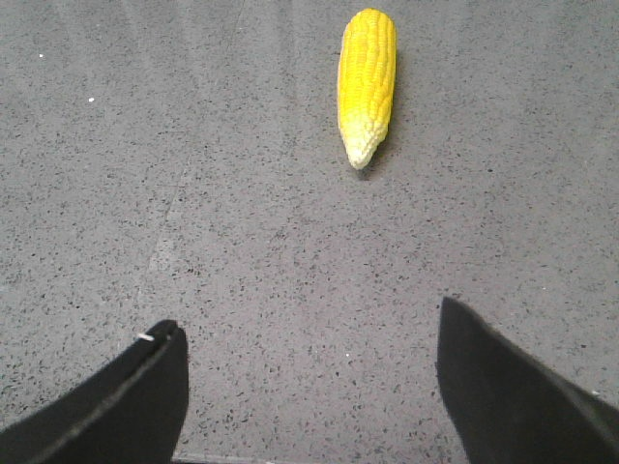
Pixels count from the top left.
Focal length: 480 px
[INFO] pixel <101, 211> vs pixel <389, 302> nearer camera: Pixel <389, 302>.
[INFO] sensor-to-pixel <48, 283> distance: 309 mm.
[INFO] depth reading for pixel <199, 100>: 435 mm.
